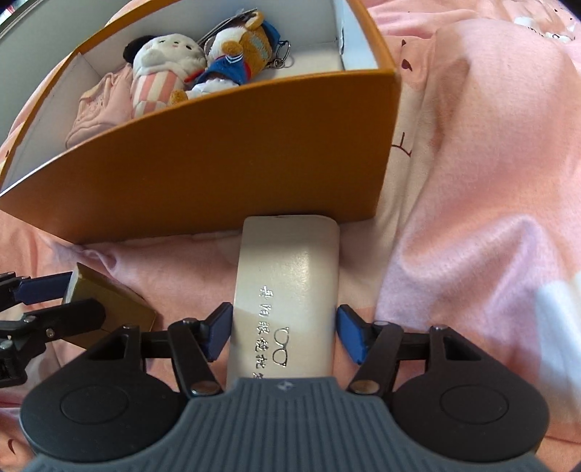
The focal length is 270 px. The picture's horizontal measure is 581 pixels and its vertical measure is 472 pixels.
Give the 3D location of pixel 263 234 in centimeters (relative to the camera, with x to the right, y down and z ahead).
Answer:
(-1.2, -0.8, 15.3)

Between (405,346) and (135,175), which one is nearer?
(405,346)

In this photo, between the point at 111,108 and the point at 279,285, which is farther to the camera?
the point at 111,108

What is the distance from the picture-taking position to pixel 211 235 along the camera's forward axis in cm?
18.3

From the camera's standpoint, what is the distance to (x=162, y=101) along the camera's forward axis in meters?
0.196

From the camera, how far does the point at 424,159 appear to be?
15.1cm

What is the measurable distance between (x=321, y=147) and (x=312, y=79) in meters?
0.033

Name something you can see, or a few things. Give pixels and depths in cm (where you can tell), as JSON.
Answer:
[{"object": "orange box", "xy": [218, 153], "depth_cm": 10.2}, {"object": "white glasses case", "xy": [291, 261]}]

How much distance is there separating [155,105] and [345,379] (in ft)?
0.834

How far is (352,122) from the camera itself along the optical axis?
0.083 meters

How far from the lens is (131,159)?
4.02 inches

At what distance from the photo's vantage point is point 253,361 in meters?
0.134

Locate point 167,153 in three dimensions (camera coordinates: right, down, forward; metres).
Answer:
(-0.048, -0.039, 0.099)

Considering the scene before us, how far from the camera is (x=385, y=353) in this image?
7.3 centimetres

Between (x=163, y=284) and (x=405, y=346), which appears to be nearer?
(x=405, y=346)

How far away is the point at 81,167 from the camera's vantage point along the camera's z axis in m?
0.102

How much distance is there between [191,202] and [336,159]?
0.083 m

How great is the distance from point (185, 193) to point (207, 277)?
2.44 inches
